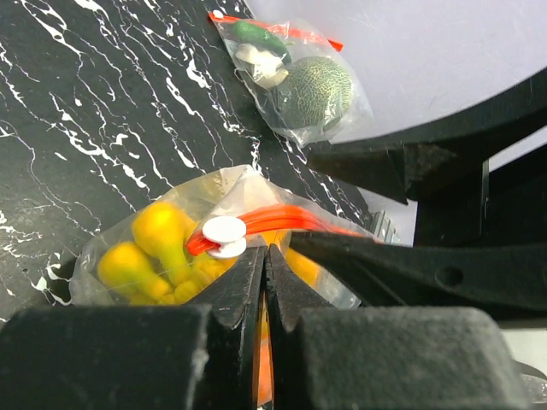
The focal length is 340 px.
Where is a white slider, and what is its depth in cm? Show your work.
Pixel: (226, 231)
Opposite edges: (223, 216), (225, 258)
Size in the image = sqrt((225 - 223)^2 + (258 - 216)^2) = 42 px
True size: about 1.6 cm
Depth = focal length * true size / size in the image = 340 * 1.6 / 42 = 13.0 cm
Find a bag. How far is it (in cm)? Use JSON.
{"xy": [310, 98], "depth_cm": 49.2}
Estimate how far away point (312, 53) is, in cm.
54.8
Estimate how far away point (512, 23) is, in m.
0.506
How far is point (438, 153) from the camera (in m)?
0.167
